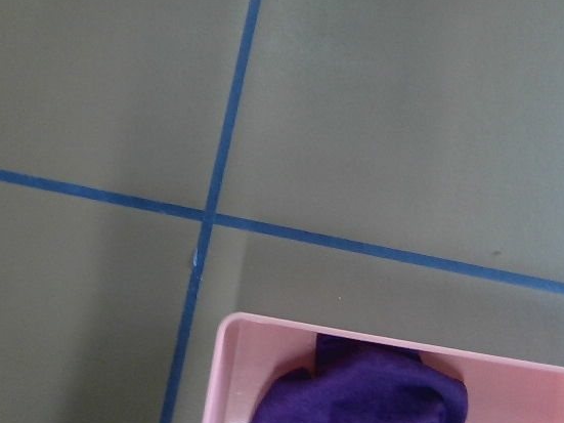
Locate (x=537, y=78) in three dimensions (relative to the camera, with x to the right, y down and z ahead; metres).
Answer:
(0.247, -0.128, 0.460)

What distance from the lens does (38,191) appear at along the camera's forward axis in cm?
42.5

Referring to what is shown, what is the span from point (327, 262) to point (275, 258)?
4.7 centimetres

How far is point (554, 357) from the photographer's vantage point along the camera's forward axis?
0.425 m

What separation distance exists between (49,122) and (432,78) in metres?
0.359

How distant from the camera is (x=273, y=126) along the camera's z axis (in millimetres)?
442

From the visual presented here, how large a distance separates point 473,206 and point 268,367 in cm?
23.8

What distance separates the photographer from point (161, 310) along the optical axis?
41.6cm

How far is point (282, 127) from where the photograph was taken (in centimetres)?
44.2

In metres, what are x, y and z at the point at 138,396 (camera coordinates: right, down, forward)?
(-0.124, 0.161, 0.406)

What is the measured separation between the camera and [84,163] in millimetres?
430

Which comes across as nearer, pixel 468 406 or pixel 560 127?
pixel 468 406

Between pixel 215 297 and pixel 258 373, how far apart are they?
0.248 ft

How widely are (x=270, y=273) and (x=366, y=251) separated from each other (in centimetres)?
9.0

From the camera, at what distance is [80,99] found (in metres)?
0.437

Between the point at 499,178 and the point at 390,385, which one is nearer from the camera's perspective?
the point at 390,385

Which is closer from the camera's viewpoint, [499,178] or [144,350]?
[144,350]

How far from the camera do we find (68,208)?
42.4 centimetres

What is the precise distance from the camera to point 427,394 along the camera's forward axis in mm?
397

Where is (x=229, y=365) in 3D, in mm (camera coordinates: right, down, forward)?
(-45, 132, 403)

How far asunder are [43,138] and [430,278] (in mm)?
374
